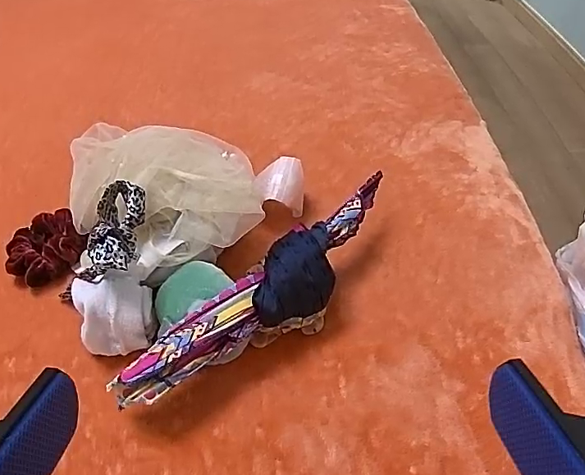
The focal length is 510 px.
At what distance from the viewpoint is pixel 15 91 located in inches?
25.52

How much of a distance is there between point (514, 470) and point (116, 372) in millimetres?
279

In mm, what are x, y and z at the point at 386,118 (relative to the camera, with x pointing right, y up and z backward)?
(101, 127, -526)

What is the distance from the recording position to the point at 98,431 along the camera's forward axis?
1.010 ft

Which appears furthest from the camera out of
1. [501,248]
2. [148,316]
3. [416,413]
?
[501,248]

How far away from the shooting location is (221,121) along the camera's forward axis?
544 millimetres

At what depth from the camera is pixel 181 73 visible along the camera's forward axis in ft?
2.049

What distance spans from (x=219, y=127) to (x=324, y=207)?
169 millimetres

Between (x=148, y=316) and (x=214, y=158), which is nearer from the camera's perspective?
(x=148, y=316)

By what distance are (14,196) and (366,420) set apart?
0.420m

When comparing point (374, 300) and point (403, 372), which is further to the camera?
point (374, 300)

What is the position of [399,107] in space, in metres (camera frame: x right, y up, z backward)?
(0.119, 0.142, -0.537)

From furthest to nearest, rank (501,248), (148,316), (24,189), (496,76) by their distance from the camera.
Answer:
(496,76), (24,189), (501,248), (148,316)

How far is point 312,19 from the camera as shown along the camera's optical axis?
709mm

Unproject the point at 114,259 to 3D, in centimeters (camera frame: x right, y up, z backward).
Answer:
(-11.4, -1.5, -31.1)

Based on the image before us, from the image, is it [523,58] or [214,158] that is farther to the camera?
[523,58]

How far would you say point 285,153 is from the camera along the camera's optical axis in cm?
49.6

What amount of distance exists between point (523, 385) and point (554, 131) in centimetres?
141.7

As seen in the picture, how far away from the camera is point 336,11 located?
722 mm

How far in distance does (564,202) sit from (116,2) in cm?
108.9

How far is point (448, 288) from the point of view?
37.2 cm

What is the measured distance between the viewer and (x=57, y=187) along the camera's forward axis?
48.8 centimetres

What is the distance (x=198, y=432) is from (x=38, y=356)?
146 mm
